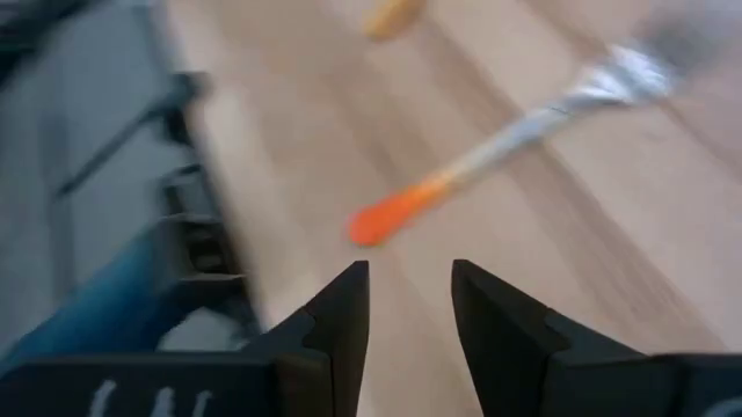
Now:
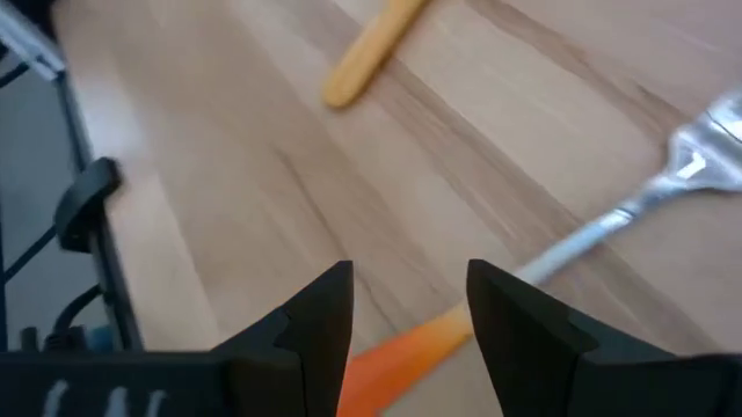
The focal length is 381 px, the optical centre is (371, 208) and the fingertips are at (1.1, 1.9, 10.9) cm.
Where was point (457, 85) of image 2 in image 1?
[464, 26]
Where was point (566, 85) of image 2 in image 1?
[530, 25]
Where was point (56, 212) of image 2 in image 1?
[148, 112]
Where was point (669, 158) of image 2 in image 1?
[579, 76]
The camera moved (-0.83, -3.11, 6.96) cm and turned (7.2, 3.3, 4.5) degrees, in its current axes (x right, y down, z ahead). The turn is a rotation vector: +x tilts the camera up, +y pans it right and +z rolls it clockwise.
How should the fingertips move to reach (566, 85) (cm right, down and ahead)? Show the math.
Same point in image 1: (530, 25)
Lens distortion: small
Without the rotation = (530, 25) rotated by (-7.2, -3.3, -4.5) degrees = (486, 74)
Disparity in x = 486 - 566 = -80 px
Pixels from centre = 486 - 371 = 115 px
Depth = (focal length * move right - pixels from centre * move ahead) / disparity = (381 * (-0.83) - 115 * 6.96) / (-80) = (-316.23 - 800.4) / (-80) = -1116.63 / (-80) = 14.0 cm
Right of the camera = (x - centre x) * depth / focal length = (566 - 371) * 14.0 / 381 = 7.2 cm
Down from the camera = (y - centre y) * depth / focal length = (85 - 208) * 14.0 / 381 = -4.5 cm
From the fingertips = (right, down, depth) - fingertips = (7.2, -4.5, 14.0) - (1.1, 1.9, 10.9) = (6.1, -6.4, 3.1) cm
Between the fingers? no
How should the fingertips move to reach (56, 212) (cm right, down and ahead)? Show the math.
Same point in image 1: (148, 112)
Lens distortion: small
Without the rotation = (148, 112) rotated by (-7.2, -3.3, -4.5) degrees = (117, 178)
Disparity in x = 117 - 56 = 61 px
Pixels from centre = 117 - 371 = -254 px
Depth = (focal length * move right - pixels from centre * move ahead) / disparity = (381 * (-0.83) - (-254) * 6.96) / 61 = (-316.23 - (-1767.84)) / 61 = 1451.61 / 61 = 23.8 cm
Right of the camera ~ -20.0 cm
Down from the camera ~ 0.3 cm
From the fingertips = (right, down, depth) - fingertips = (-20.0, 0.3, 23.8) - (1.1, 1.9, 10.9) = (-21.1, -1.6, 12.9) cm
Between the fingers? no
